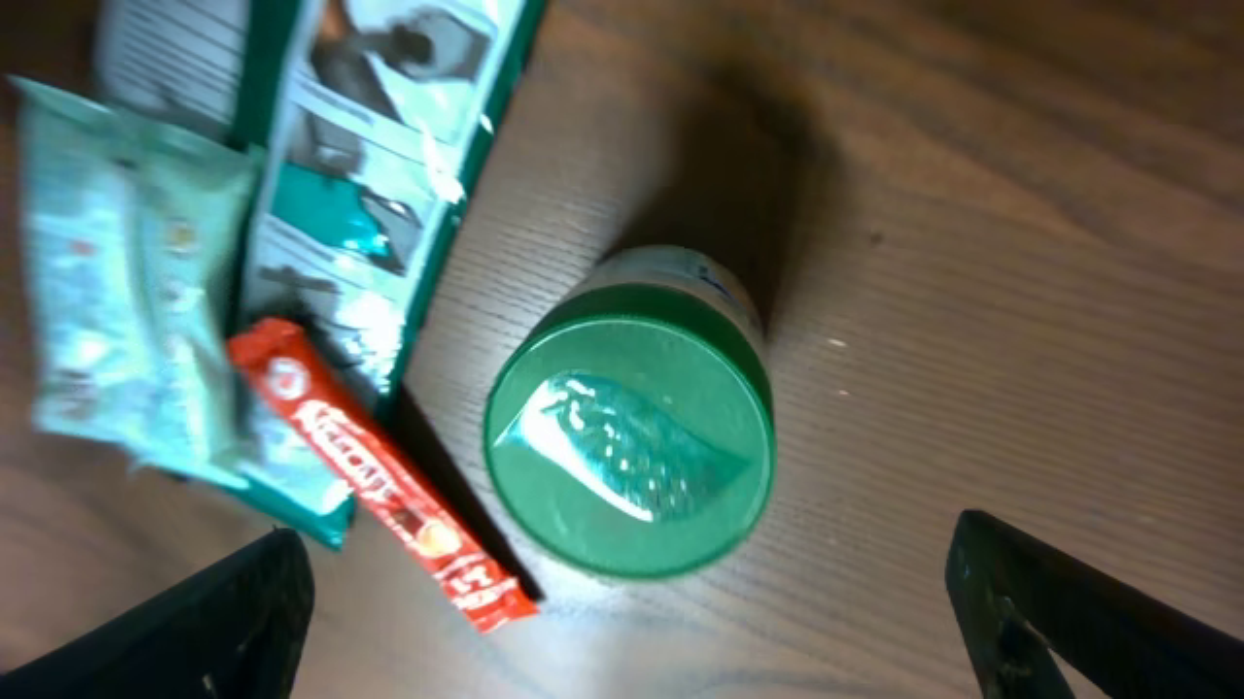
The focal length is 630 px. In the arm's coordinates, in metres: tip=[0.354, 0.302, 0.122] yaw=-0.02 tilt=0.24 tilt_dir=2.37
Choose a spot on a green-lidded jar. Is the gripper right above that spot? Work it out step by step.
Green-lidded jar: at (628, 416)
Where the gripper would land: (653, 453)
Gap right in the picture ≈ -0.005 m
Gap up in the picture ≈ 0.008 m
Picture right, in the arm's axes = (cos(yaw), sin(yaw)) = (cos(-0.02), sin(-0.02)) = (1.000, -0.020)
Picture up, in the arm's axes = (-sin(yaw), cos(yaw)) = (0.020, 1.000)
Move = gap right * picture right + gap up * picture up = -0.005 * (1.000, -0.020) + 0.008 * (0.020, 1.000) = (-0.005, 0.008) m
Goal = tip + move = (0.354, 0.302) + (-0.005, 0.008) = (0.349, 0.310) m
Distance to move = sqrt((-0.005)^2 + 0.008^2) = 0.009 m
Lined up (within 0.02 m)? 0.009 < 0.02, so yes
